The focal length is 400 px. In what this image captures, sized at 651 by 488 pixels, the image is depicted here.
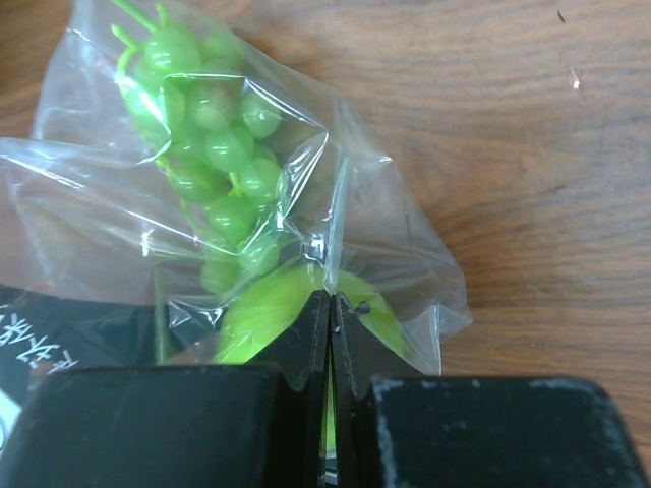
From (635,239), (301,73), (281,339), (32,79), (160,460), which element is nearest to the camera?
(160,460)

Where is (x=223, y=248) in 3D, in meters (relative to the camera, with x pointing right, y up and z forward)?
(-0.051, 0.001, 0.185)

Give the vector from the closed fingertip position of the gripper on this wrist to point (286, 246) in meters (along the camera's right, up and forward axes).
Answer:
(-0.020, 0.020, 0.031)

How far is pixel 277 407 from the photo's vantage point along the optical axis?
0.037 m

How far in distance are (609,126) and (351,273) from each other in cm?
11.2

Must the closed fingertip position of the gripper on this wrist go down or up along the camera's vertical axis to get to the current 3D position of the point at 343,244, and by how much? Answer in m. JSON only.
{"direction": "up", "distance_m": 0.021}

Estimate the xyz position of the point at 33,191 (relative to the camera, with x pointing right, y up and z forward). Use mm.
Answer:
(-169, 33, 223)

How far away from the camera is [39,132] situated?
0.780ft

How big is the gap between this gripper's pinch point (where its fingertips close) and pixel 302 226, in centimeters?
4.4

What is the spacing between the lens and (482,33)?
145mm

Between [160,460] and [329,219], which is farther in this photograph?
[329,219]

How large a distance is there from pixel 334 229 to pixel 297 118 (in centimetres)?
5.1

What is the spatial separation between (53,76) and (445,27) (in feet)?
0.712

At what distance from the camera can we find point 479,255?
0.566 ft

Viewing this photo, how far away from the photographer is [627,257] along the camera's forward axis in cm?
15.1

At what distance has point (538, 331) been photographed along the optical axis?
17.4 cm

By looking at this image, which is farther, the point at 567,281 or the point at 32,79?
the point at 32,79

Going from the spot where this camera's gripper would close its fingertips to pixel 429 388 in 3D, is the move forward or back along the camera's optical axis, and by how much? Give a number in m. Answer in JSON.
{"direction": "back", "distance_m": 0.117}

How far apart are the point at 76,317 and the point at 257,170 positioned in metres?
0.110

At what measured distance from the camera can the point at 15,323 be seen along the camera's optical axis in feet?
0.562

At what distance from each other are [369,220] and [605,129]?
0.311 feet

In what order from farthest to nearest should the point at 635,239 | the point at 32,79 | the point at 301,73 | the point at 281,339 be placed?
1. the point at 32,79
2. the point at 301,73
3. the point at 635,239
4. the point at 281,339

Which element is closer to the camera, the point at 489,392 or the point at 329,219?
the point at 489,392

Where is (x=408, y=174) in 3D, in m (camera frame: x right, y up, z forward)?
(0.032, 0.033, 0.173)

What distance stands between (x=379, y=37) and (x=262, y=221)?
9.0 cm

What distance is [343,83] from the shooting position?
171 millimetres

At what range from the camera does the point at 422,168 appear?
0.557ft
